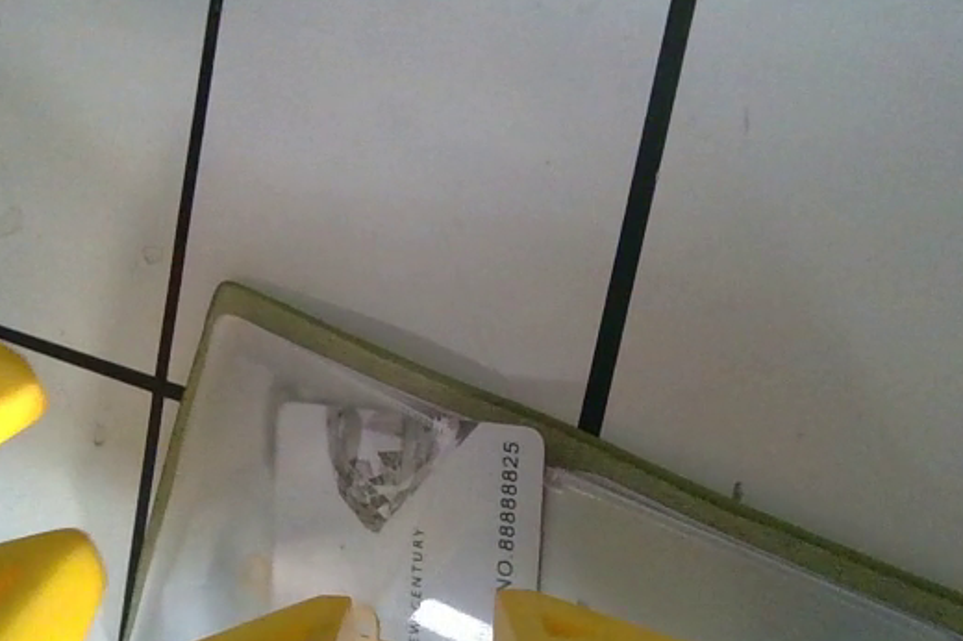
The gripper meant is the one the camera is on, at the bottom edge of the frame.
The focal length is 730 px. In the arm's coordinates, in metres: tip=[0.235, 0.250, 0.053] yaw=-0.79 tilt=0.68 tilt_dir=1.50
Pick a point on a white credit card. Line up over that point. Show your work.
White credit card: pixel (456, 540)
Spot straight below the gripper: (515, 569)
Offset right in the picture: about -0.011 m
Offset up in the picture: about 0.005 m
Picture right, in the arm's axes = (cos(yaw), sin(yaw)) = (cos(-0.79), sin(-0.79)) = (0.704, -0.710)
Picture up, in the arm's axes = (-sin(yaw), cos(yaw)) = (0.710, 0.704)
Move = offset right * picture right + offset up * picture up = -0.011 * (0.704, -0.710) + 0.005 * (0.710, 0.704) = (-0.004, 0.011) m
Goal = tip + move = (0.235, 0.250) + (-0.004, 0.011) = (0.231, 0.261) m
Distance to move = sqrt((-0.004)^2 + 0.011^2) = 0.012 m
Already lined up (within 0.02 m)? 0.012 < 0.02, so yes
